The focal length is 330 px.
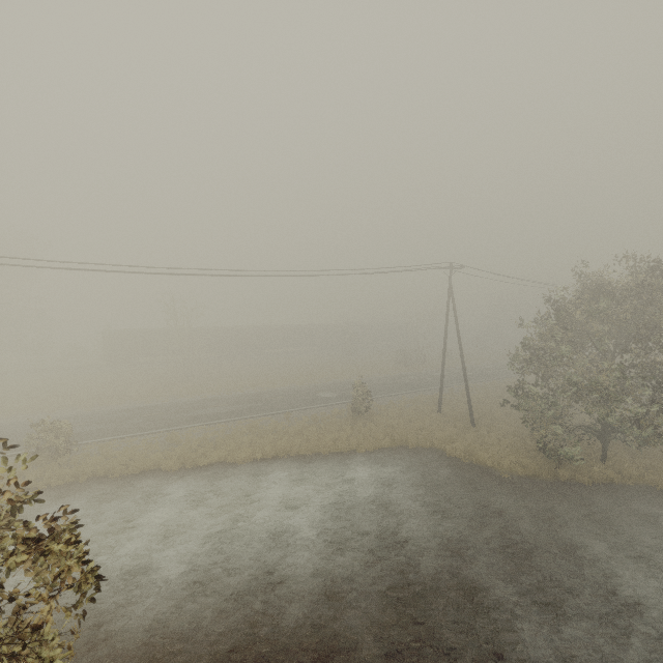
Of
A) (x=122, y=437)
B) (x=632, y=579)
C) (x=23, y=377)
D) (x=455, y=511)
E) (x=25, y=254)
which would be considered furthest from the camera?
(x=25, y=254)

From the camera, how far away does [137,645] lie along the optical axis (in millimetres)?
9031

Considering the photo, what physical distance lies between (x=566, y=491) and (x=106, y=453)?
25098 millimetres

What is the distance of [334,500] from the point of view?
624 inches

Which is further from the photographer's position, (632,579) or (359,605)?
(632,579)

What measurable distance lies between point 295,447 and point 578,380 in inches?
632

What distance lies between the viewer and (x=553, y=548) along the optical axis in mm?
12695

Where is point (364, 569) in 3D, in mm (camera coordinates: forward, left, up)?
(11695, -1151, -8388)

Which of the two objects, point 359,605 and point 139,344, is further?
point 139,344

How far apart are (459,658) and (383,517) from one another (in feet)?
19.5

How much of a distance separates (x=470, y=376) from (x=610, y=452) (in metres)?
21.3

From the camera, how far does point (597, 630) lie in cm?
953

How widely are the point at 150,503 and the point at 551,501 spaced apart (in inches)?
746

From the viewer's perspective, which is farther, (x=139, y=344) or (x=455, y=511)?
(x=139, y=344)

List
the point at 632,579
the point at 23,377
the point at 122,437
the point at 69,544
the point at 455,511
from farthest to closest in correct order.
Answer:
the point at 23,377
the point at 122,437
the point at 455,511
the point at 632,579
the point at 69,544

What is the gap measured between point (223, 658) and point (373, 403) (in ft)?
74.3

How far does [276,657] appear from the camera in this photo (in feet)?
28.7
